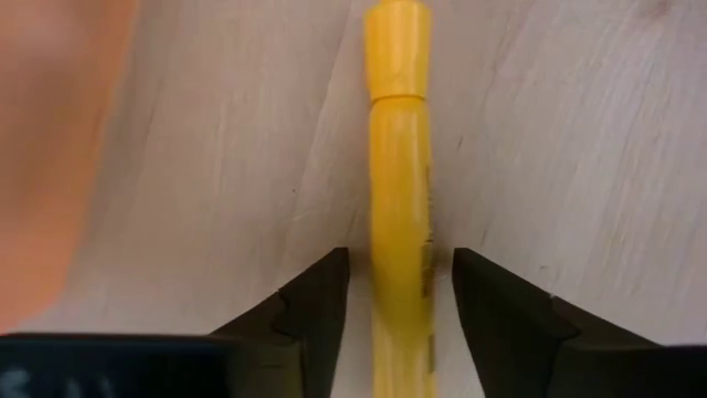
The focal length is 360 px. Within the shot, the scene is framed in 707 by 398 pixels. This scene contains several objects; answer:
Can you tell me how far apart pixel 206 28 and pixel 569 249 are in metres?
0.124

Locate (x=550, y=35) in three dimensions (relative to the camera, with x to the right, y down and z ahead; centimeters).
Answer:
(5.7, -4.9, 10.4)

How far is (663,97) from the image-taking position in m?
0.108

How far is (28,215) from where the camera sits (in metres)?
0.096

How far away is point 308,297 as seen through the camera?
0.071 m

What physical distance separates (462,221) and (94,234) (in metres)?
0.105

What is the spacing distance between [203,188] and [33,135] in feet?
0.150

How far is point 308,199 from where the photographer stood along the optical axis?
0.102 m

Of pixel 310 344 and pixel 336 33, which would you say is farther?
pixel 336 33

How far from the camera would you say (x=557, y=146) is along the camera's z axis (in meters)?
0.107

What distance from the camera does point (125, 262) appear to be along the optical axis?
100 millimetres

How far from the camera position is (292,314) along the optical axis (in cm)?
6.4

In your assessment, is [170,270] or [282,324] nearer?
[282,324]

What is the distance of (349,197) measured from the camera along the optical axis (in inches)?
4.05

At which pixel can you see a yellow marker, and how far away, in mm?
(400, 199), 90 mm

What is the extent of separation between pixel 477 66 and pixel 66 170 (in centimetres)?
11.8

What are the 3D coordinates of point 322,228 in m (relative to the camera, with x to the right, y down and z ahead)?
(-0.010, 0.007, 0.103)
